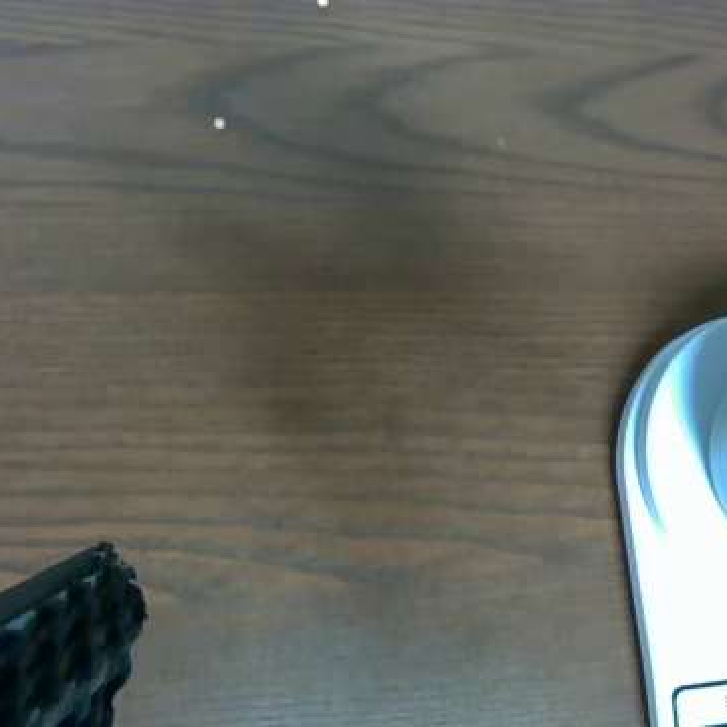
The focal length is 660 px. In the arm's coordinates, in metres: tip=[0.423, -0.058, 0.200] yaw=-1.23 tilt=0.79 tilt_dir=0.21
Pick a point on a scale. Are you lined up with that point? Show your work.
Scale: pixel (687, 586)
Going straight down, the gripper lands at: (387, 590)
Error right in the picture ≈ 0.128 m
Error up in the picture ≈ 0.002 m
Picture right, in the arm's axes = (cos(yaw), sin(yaw)) = (cos(-1.23), sin(-1.23)) = (0.334, -0.942)
Picture up, in the arm's axes = (-sin(yaw), cos(yaw)) = (0.942, 0.334)
Move = error right · picture right + error up · picture up = 0.128 · (0.334, -0.942) + 0.002 · (0.942, 0.334) = (0.045, -0.120) m
Target = tip + move = (0.423, -0.058) + (0.045, -0.120) = (0.468, -0.178) m
Distance to move = √(0.045² + (-0.120)²) = 0.128 m
Lined up (within 0.02 m)? 0.128 ≥ 0.02, so no
